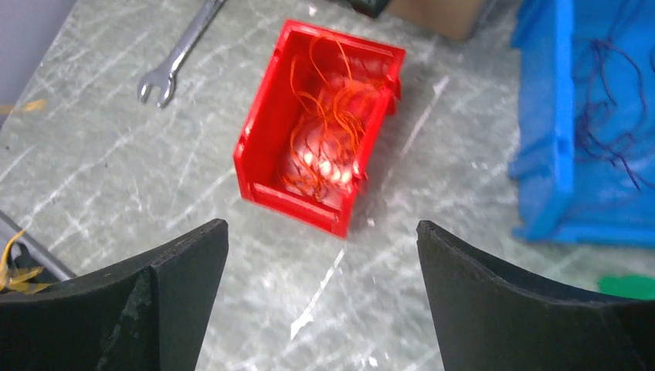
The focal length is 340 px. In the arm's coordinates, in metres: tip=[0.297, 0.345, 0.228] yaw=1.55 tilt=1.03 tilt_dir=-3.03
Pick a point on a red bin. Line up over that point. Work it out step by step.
Red bin: pixel (328, 93)
Spot straight below the gripper: (373, 229)
Gap right in the image ≈ -0.046 m
Gap up in the image ≈ 0.153 m
Image right, in the arm's axes = (cos(yaw), sin(yaw)) = (cos(1.55), sin(1.55)) = (0.021, 1.000)
Image up, in the arm's axes = (-sin(yaw), cos(yaw)) = (-1.000, 0.021)
Move = gap right · image right + gap up · image up = -0.046 · (0.021, 1.000) + 0.153 · (-1.000, 0.021) = (-0.154, -0.043) m
Target = tip + move = (0.297, 0.345) + (-0.154, -0.043) = (0.143, 0.302) m
Length of the move = √((-0.154)² + (-0.043)²) = 0.160 m
Lined up before the move (within 0.02 m)? 0.160 ≥ 0.02, so no
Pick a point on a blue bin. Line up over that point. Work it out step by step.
Blue bin: pixel (583, 202)
Spot straight below the gripper: (373, 229)
Gap right in the image ≈ 0.202 m
Gap up in the image ≈ 0.024 m
Image right, in the arm's axes = (cos(yaw), sin(yaw)) = (cos(1.55), sin(1.55)) = (0.021, 1.000)
Image up, in the arm's axes = (-sin(yaw), cos(yaw)) = (-1.000, 0.021)
Move = gap right · image right + gap up · image up = 0.202 · (0.021, 1.000) + 0.024 · (-1.000, 0.021) = (-0.020, 0.203) m
Target = tip + move = (0.297, 0.345) + (-0.020, 0.203) = (0.277, 0.548) m
Length of the move = √((-0.020)² + 0.203²) = 0.204 m
Lined up before the move (within 0.02 m)? 0.204 ≥ 0.02, so no
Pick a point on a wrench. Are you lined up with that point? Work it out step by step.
Wrench: pixel (160, 77)
Spot straight below the gripper: (373, 229)
Gap right in the image ≈ -0.264 m
Gap up in the image ≈ 0.192 m
Image right, in the arm's axes = (cos(yaw), sin(yaw)) = (cos(1.55), sin(1.55)) = (0.021, 1.000)
Image up, in the arm's axes = (-sin(yaw), cos(yaw)) = (-1.000, 0.021)
Move = gap right · image right + gap up · image up = -0.264 · (0.021, 1.000) + 0.192 · (-1.000, 0.021) = (-0.198, -0.260) m
Target = tip + move = (0.297, 0.345) + (-0.198, -0.260) = (0.099, 0.085) m
Length of the move = √((-0.198)² + (-0.260)²) = 0.327 m
Lined up (within 0.02 m)? 0.327 ≥ 0.02, so no
